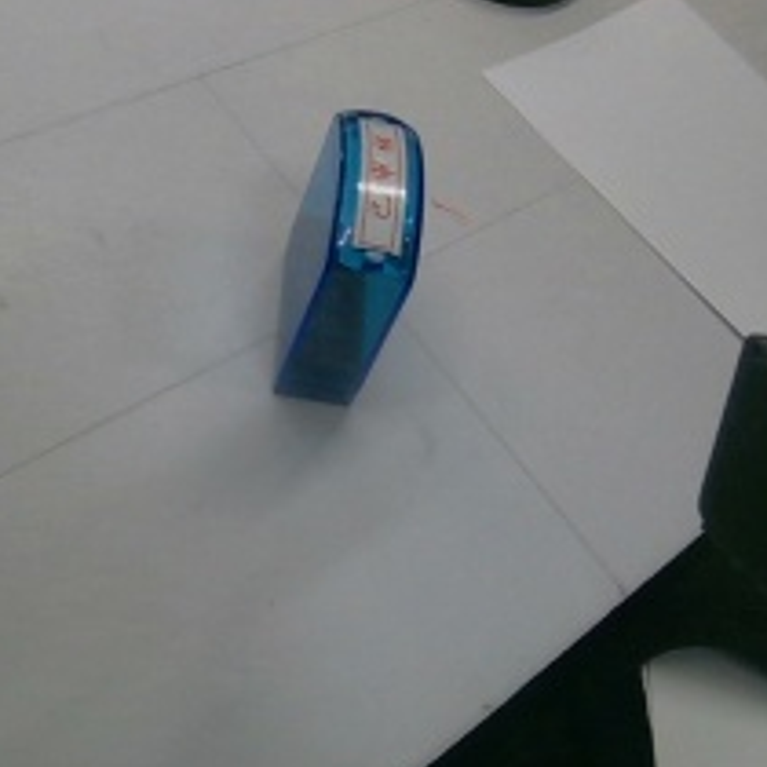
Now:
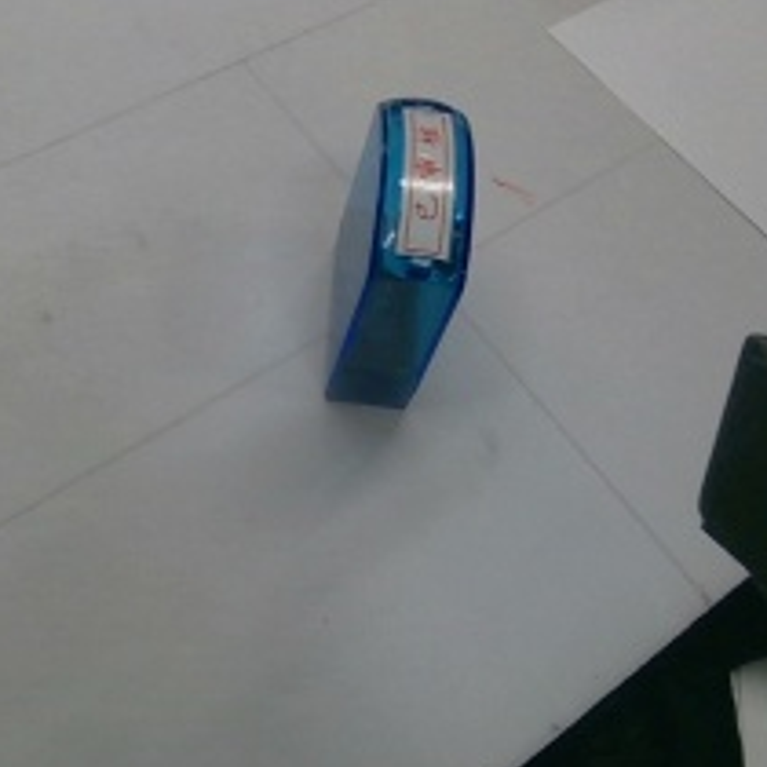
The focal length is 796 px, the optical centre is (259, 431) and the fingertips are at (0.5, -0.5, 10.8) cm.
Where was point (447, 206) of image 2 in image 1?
[400, 208]
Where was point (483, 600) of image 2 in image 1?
[421, 587]
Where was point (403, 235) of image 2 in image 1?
[359, 231]
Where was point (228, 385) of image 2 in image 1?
[180, 377]
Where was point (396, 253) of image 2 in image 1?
[352, 247]
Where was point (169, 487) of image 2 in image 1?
[121, 472]
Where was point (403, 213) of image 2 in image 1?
[359, 211]
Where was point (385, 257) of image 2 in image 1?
[341, 252]
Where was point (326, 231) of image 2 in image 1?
[277, 240]
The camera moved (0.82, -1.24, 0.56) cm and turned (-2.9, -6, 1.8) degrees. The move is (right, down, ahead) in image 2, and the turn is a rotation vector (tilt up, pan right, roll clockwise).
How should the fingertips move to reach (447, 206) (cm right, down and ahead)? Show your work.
Match in image 1: (400, 208)
Lens distortion: small
With the camera's turn undone = (400, 208) rotated by (2.9, 6, -1.8) degrees = (483, 152)
Parallax in y = 152 - 206 = -54 px
Pixels from centre = 152 - 431 = -279 px
Depth = (focal length * move down - pixels from centre * move ahead) / parallax = (796 * (-1.24) - (-279) * 0.56) / (-54) = (-987.04 - (-156.24)) / (-54) = -830.8 / (-54) = 15.4 cm
Right of the camera = (x - centre x) * depth / focal length = (447 - 259) * 15.4 / 796 = 3.6 cm
Down from the camera = (y - centre y) * depth / focal length = (206 - 431) * 15.4 / 796 = -4.4 cm
From the fingertips = (right, down, depth) - fingertips = (3.6, -4.4, 15.4) - (0.5, -0.5, 10.8) = (3.1, -3.9, 4.6) cm
Between the fingers? no
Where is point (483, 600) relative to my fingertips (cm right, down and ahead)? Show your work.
Match in image 1: (421, 587)
Lens distortion: small
With the camera's turn undone = (421, 587) rotated by (2.9, 6, -1.8) degrees = (513, 543)
Parallax in y = 543 - 600 = -57 px
Pixels from centre = 543 - 431 = 112 px
Depth = (focal length * move down - pixels from centre * move ahead) / parallax = (796 * (-1.24) - 112 * 0.56) / (-57) = (-987.04 - 62.72) / (-57) = -1049.76 / (-57) = 18.4 cm
Right of the camera = (x - centre x) * depth / focal length = (483 - 259) * 18.4 / 796 = 5.2 cm
Down from the camera = (y - centre y) * depth / focal length = (600 - 431) * 18.4 / 796 = 3.9 cm
From the fingertips = (right, down, depth) - fingertips = (5.2, 3.9, 18.4) - (0.5, -0.5, 10.8) = (4.7, 4.4, 7.6) cm
Between the fingers? no
